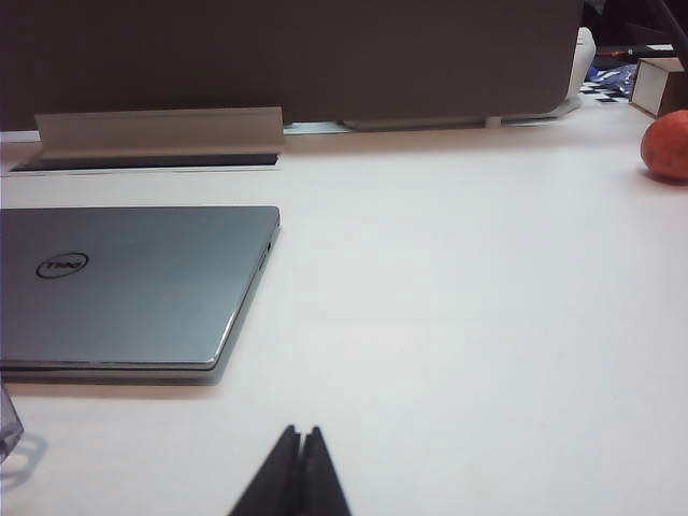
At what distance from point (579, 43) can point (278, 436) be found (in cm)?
77.0

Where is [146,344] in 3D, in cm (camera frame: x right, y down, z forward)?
(-13.2, 5.7, 31.9)

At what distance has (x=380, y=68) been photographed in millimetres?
701

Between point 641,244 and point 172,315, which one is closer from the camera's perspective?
point 172,315

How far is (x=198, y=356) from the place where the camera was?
30.7 centimetres

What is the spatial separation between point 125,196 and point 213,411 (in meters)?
0.383

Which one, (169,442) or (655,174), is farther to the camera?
(655,174)

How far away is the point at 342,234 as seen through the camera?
479 millimetres

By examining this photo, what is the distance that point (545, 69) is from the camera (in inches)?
27.58

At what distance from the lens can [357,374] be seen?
1.035 ft

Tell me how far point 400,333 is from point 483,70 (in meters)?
0.502

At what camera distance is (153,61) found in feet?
2.313

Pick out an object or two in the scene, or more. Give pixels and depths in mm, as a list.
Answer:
- laptop [129, 285]: 378 mm
- cup [9, 428]: 240 mm
- orange fruit [667, 144]: 535 mm
- small box [656, 84]: 758 mm

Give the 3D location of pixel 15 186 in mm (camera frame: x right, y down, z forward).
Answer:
(-427, -89, 626)

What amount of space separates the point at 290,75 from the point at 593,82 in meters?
0.630

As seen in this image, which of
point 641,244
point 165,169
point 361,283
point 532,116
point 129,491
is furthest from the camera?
point 532,116

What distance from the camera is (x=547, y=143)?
0.682 m

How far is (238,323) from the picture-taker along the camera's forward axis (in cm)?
35.1
